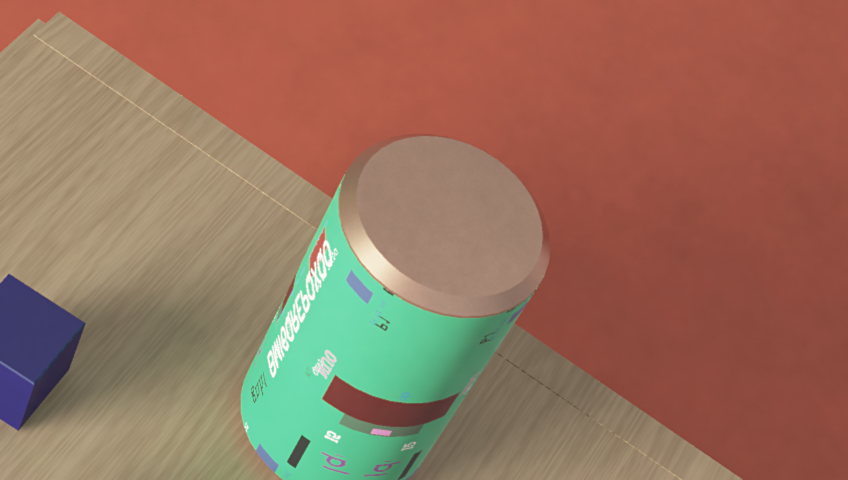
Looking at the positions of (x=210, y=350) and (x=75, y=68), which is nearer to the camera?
(x=210, y=350)

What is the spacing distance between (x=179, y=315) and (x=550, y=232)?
1.485 ft

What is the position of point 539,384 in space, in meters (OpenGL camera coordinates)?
(0.041, -0.052, -0.723)

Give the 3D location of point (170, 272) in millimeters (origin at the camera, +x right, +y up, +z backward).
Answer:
(-88, -11, -698)

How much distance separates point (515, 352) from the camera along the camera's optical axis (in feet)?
2.385

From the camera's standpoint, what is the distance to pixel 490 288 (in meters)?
0.581

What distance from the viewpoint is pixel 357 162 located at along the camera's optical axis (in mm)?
595

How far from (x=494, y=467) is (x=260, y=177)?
0.137 metres

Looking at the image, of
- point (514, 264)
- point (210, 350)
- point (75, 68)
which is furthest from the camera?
point (75, 68)

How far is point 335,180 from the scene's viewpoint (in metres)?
1.085

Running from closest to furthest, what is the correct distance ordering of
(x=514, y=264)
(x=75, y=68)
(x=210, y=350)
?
(x=514, y=264) → (x=210, y=350) → (x=75, y=68)

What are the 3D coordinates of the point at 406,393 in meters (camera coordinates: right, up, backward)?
(-0.005, -0.046, -0.609)

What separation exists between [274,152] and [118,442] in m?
0.444

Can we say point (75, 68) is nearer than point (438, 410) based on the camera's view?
No

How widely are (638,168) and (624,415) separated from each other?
1.488 feet

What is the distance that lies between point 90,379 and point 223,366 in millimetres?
46

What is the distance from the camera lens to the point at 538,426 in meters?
0.712

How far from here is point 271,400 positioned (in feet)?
2.111

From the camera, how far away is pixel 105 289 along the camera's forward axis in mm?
686

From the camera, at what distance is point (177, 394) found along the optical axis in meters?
0.671

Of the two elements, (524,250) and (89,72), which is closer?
(524,250)

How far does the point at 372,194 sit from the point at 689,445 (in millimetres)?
200

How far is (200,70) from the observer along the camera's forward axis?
3.605ft
